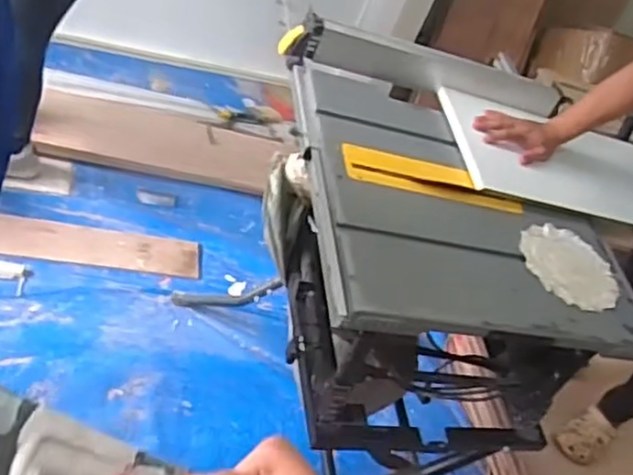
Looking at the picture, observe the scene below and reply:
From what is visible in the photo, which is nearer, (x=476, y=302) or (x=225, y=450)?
(x=476, y=302)

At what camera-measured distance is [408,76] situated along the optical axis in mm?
1450

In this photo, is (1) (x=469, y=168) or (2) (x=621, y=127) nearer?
(1) (x=469, y=168)

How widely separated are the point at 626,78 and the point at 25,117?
1.486m

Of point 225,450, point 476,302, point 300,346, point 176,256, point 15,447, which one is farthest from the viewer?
point 176,256

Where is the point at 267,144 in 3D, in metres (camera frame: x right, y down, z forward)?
(-0.171, -0.337, 2.561)

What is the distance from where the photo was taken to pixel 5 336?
1.763m

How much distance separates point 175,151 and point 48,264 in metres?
0.614

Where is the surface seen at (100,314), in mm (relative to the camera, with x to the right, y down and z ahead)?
(-556, 199, 1889)

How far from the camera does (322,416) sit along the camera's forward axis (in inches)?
46.29

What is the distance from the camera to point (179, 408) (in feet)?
5.838

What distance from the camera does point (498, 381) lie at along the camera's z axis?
124.8cm

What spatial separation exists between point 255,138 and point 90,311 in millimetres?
962

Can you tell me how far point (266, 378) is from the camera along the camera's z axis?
191.2 cm

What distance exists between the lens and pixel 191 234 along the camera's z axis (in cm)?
217.6

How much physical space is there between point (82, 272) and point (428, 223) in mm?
1134

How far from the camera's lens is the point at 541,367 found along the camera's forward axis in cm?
122.8

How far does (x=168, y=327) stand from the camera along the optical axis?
1.934 meters

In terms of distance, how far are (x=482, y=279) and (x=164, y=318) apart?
1.074 meters

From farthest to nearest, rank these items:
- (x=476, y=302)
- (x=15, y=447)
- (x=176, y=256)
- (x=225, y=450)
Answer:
(x=176, y=256) > (x=225, y=450) > (x=476, y=302) > (x=15, y=447)

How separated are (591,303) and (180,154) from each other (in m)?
1.560

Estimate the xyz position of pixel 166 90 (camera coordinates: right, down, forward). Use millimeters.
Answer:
(-570, -566, 2759)

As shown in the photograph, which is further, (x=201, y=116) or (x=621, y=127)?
(x=201, y=116)
